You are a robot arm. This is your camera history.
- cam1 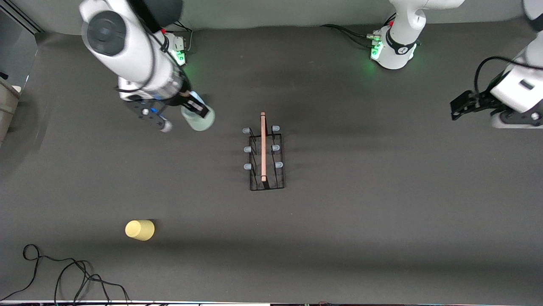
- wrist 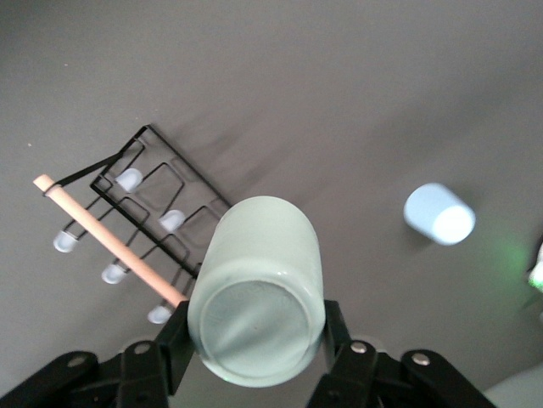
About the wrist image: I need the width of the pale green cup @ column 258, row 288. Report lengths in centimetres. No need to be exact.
5 cm
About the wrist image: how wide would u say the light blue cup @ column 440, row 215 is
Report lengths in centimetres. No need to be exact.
10 cm
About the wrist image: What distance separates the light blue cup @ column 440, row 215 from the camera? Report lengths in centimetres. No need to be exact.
45 cm
